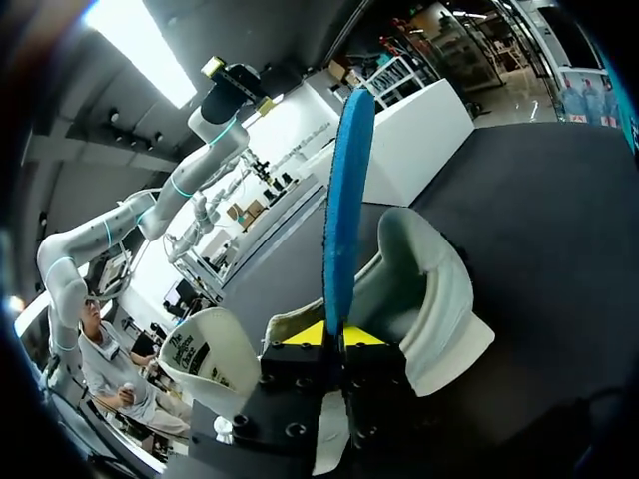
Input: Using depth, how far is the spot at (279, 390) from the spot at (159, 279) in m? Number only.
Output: 5.785
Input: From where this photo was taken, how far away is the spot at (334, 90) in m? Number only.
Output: 3.923
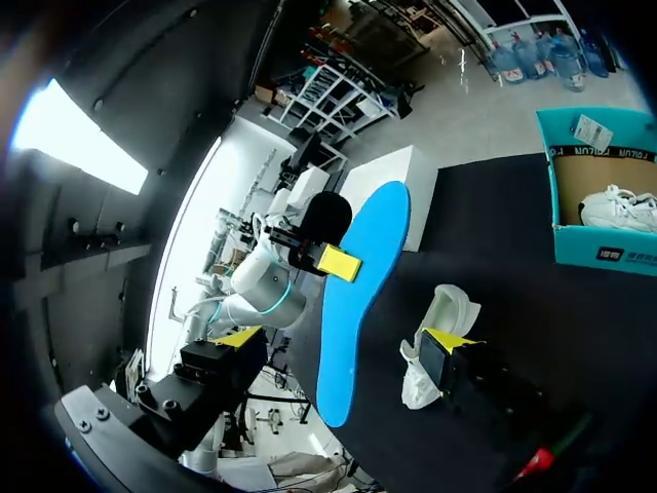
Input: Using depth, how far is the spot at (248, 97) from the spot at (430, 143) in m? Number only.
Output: 4.448
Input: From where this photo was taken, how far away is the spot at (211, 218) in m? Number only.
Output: 3.943
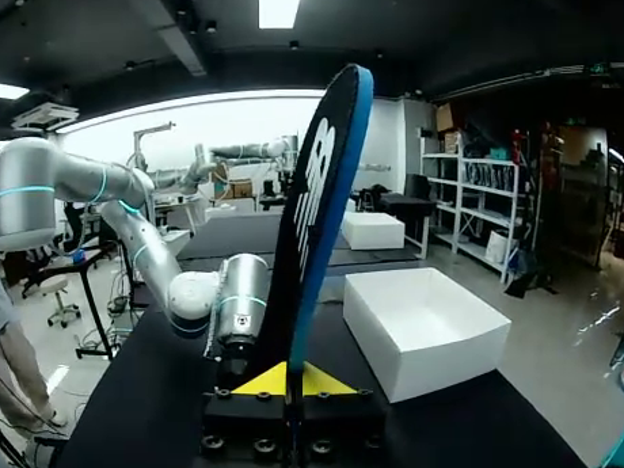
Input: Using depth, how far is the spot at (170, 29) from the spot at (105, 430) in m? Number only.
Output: 3.538
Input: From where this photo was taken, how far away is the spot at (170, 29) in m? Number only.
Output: 2.293
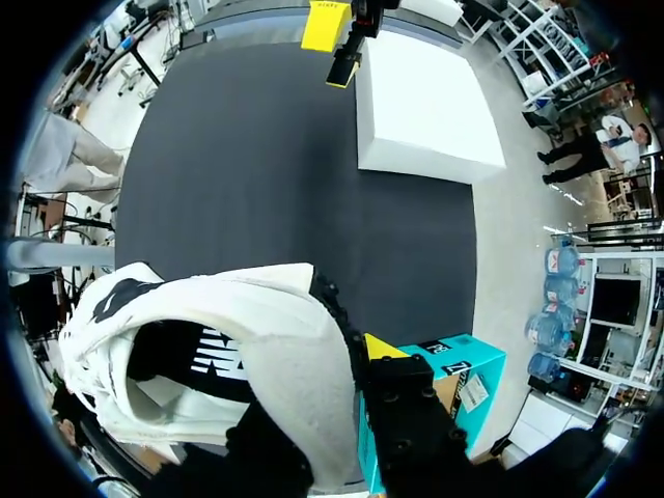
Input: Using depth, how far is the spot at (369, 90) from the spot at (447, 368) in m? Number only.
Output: 0.527
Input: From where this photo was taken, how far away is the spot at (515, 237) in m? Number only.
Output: 1.472
